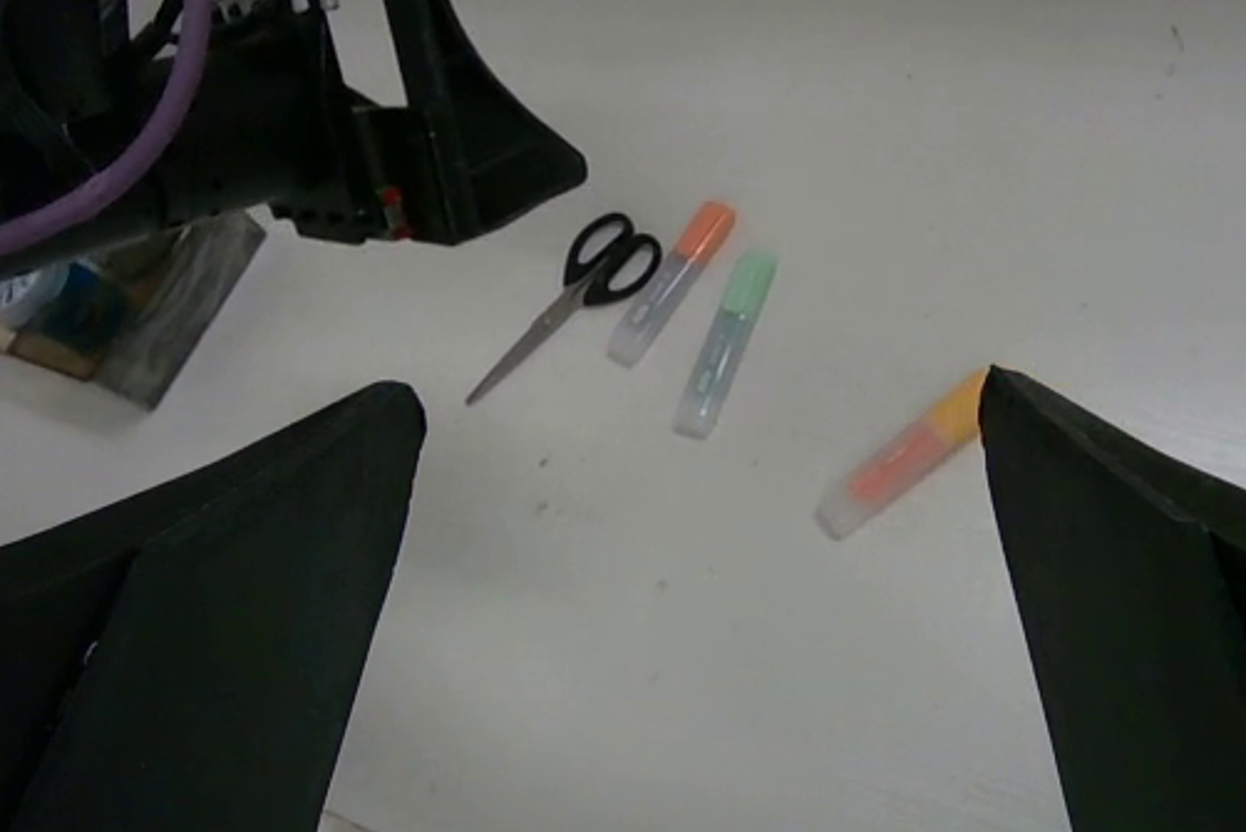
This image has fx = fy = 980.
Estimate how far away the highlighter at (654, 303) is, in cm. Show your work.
True size ≈ 11.9 cm
Edges: (615, 358), (725, 205)
Apparent size = √((725 - 615)² + (358 - 205)²) = 188 px
Distance from the camera = focal length · true size / apparent size = 980 · 11.9 / 188 = 62.0 cm
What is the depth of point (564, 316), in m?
0.63
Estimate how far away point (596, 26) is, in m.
0.76
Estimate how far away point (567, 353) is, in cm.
61.5
